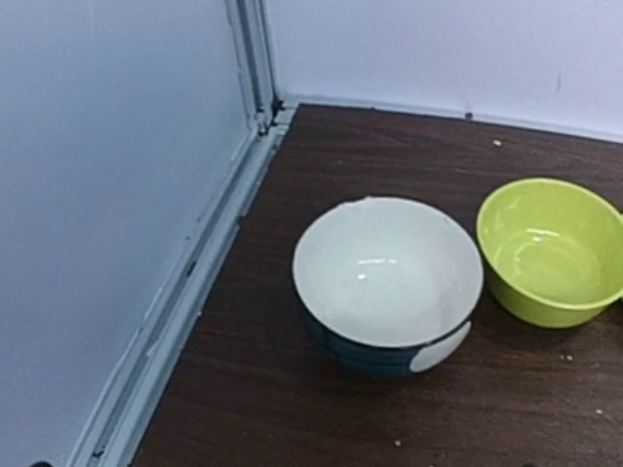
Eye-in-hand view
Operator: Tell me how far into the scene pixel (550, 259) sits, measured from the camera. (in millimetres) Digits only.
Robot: 357
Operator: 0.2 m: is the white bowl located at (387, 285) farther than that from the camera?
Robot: yep
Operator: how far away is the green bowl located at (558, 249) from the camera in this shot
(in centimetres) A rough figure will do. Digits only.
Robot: 36
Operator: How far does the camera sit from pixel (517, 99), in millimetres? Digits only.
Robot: 505
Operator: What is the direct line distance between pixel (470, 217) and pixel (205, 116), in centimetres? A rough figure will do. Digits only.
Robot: 25
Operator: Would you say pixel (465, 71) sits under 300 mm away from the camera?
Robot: nope
